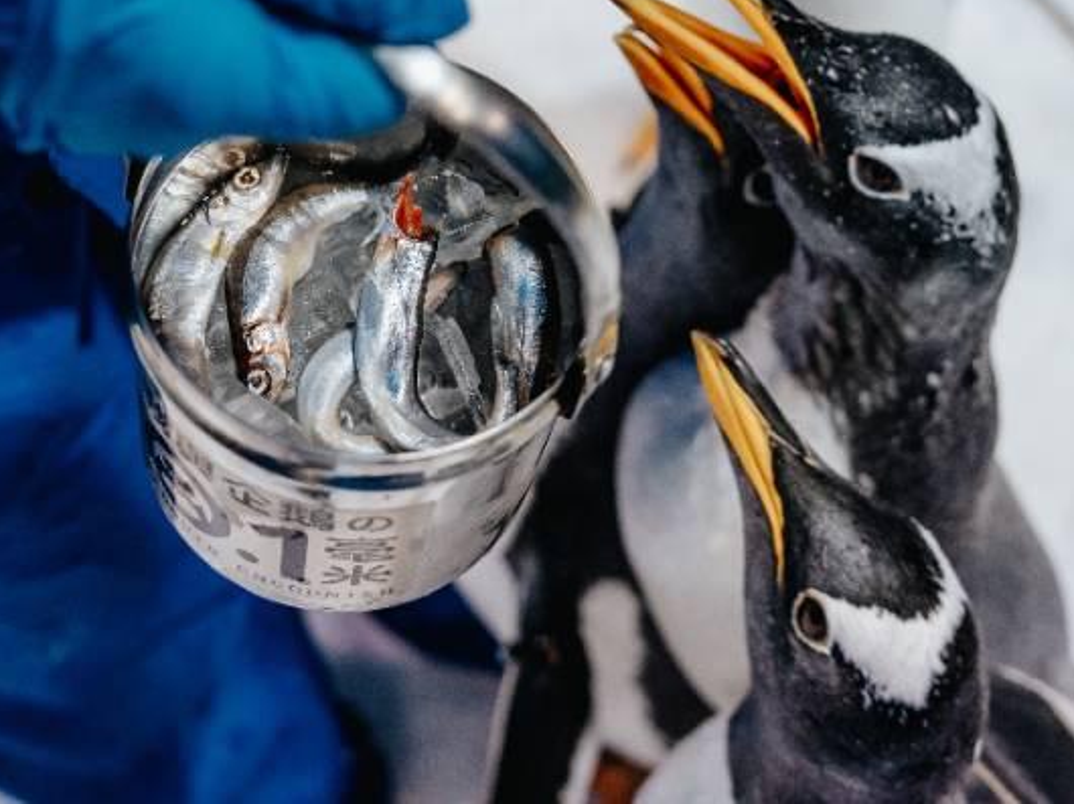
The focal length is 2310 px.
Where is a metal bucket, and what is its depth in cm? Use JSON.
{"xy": [390, 495], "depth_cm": 82.5}
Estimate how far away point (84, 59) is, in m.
0.794
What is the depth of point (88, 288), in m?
1.053
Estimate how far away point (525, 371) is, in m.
0.868
